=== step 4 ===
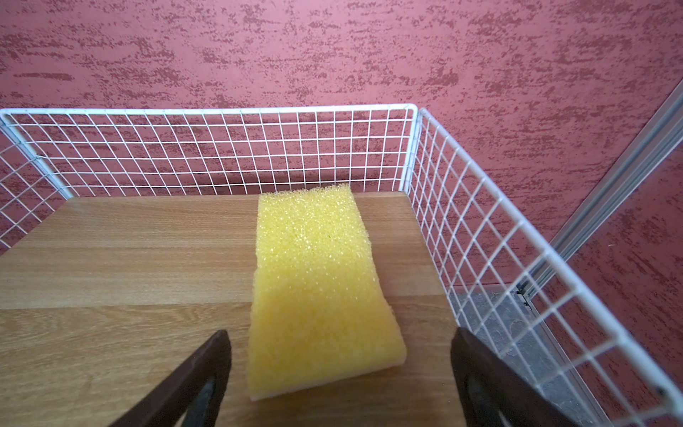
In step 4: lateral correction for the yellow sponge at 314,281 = left
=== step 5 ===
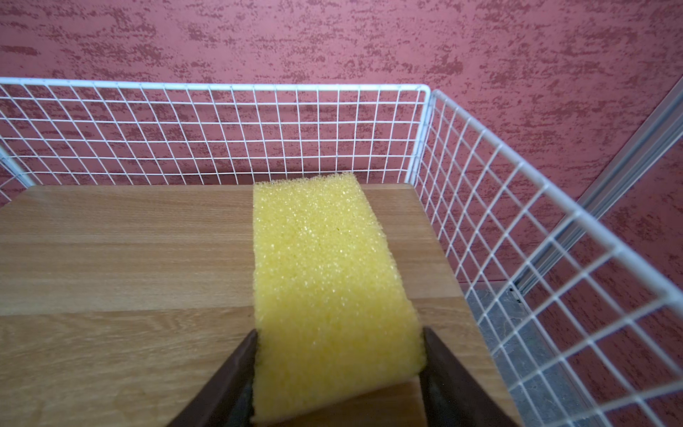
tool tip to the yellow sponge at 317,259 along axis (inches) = 0.9
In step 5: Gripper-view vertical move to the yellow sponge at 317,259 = up
